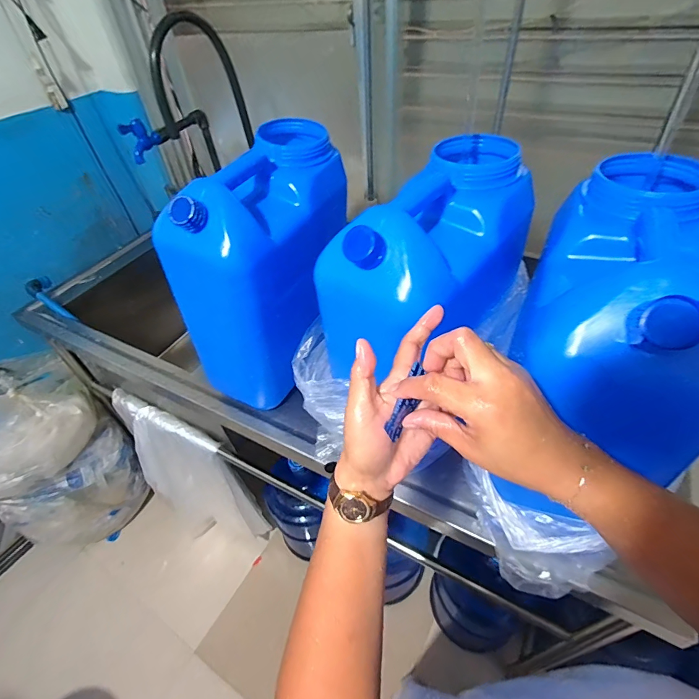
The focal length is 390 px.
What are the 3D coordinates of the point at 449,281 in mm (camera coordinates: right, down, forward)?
(108, -74, 426)

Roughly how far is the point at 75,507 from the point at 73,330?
2.159ft

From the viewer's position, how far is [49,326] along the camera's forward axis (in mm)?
1020

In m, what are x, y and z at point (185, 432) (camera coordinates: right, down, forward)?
(-0.459, 0.233, 1.104)

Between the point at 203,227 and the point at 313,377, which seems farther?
the point at 313,377

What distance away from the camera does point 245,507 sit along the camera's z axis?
1.246 m

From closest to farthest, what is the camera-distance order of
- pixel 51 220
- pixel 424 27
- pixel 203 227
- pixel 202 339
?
pixel 203 227
pixel 202 339
pixel 424 27
pixel 51 220

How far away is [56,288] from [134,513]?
87.8 cm

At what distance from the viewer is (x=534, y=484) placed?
275mm

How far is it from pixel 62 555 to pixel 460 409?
6.076 ft

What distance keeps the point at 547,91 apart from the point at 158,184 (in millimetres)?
1242

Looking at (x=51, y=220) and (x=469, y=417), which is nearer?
(x=469, y=417)

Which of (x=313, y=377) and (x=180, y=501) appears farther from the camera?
(x=180, y=501)

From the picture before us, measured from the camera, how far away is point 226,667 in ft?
4.004

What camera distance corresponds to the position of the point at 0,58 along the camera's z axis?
3.484ft

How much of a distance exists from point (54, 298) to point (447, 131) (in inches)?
45.33

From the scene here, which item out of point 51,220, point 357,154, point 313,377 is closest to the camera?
point 313,377

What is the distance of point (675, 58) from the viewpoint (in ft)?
2.549

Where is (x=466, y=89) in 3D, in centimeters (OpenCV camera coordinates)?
(28.6, -63.4, 96.2)

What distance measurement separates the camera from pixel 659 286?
0.298 meters

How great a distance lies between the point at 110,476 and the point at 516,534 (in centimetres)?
130.7

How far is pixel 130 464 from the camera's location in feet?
4.428

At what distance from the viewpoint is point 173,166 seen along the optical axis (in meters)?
1.358
